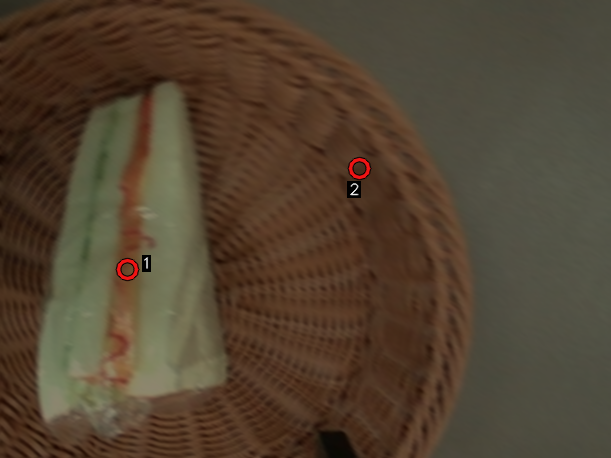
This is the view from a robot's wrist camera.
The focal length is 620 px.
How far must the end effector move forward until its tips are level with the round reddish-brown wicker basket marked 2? 135 millimetres
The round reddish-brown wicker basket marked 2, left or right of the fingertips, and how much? 69 millimetres right
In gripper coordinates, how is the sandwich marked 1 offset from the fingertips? 28 millimetres left, 30 millimetres up and 72 millimetres forward
